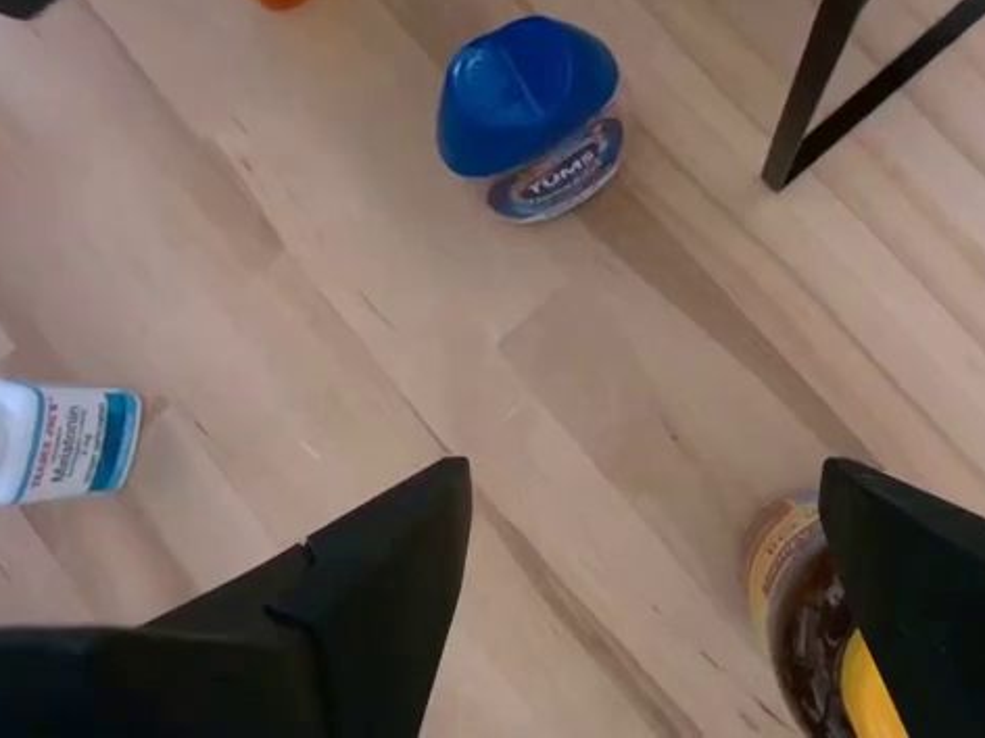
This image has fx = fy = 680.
Lining the jaws up with the dark amber yellow-capped bottle near (814, 613) requires a translation of 0.051 meters right and 0.073 meters down.
Depth-wise, along the approach, the dark amber yellow-capped bottle near (814, 613) lies in front of the fingers by 0.053 meters.
